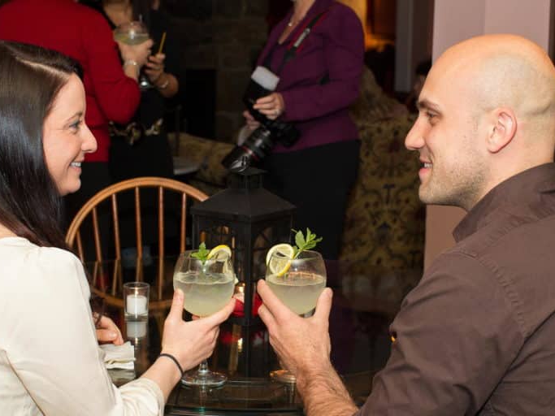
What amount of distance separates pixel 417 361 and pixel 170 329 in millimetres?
533

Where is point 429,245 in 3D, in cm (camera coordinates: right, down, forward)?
(58, 14, 340)

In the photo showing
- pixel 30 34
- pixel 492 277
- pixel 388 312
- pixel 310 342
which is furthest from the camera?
pixel 30 34

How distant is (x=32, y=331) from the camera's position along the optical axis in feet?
4.10

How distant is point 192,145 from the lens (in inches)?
185

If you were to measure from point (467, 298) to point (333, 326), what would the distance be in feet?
2.72

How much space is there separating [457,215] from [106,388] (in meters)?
2.09

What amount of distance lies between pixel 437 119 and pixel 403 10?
677 cm

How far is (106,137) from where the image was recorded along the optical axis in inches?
120

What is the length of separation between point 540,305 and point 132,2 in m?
2.82

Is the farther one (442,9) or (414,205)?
(414,205)

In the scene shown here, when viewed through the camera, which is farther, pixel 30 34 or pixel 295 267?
pixel 30 34

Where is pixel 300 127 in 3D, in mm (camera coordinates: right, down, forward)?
(83, -293, 3279)

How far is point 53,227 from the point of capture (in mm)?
1432

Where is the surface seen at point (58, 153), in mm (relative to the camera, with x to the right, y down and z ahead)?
(-358, -88, 1455)

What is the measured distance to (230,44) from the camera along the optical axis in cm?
757

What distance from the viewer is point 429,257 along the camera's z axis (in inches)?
133

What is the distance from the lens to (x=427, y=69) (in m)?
4.84

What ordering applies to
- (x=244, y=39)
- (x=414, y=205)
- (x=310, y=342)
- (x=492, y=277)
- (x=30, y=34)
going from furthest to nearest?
(x=244, y=39), (x=414, y=205), (x=30, y=34), (x=310, y=342), (x=492, y=277)

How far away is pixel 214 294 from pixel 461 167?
525 millimetres

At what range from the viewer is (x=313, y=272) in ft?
5.48

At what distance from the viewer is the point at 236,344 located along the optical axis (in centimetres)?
184

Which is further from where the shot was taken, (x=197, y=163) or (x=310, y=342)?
(x=197, y=163)
